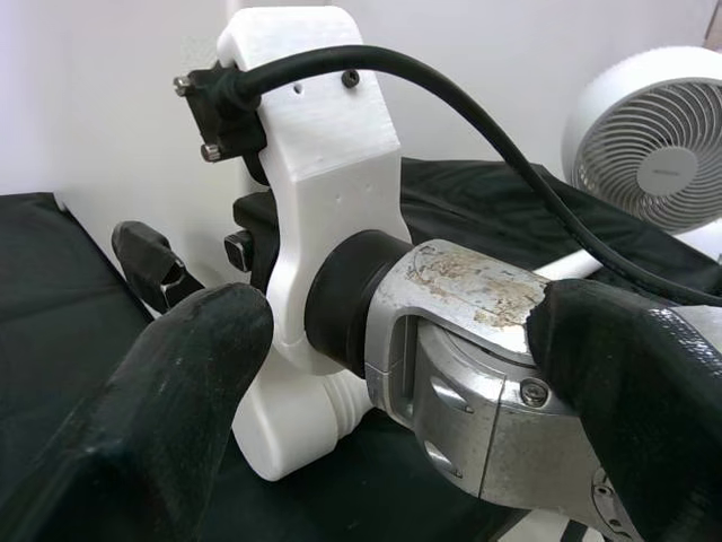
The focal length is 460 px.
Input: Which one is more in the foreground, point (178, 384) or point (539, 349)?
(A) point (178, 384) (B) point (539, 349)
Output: (A) point (178, 384)
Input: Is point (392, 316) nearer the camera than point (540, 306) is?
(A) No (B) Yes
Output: (A) No
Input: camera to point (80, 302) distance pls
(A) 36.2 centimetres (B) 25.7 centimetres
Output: (A) 36.2 centimetres
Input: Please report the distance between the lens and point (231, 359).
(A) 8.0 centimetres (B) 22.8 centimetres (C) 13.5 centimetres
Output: (A) 8.0 centimetres
